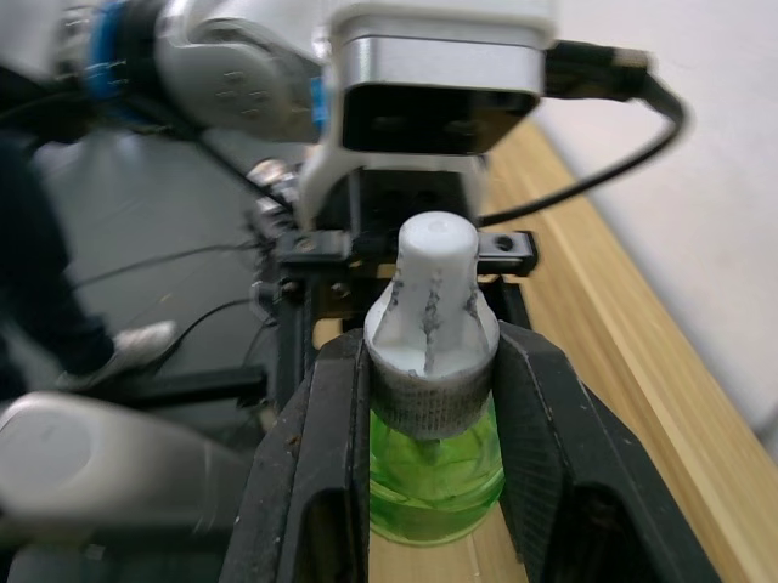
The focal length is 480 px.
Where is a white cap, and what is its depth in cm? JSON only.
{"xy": [430, 327], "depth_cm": 8.3}
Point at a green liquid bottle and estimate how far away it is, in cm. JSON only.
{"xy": [433, 488], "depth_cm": 10.4}
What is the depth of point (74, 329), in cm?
92.9
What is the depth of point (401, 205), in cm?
14.1
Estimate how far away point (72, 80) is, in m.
0.22
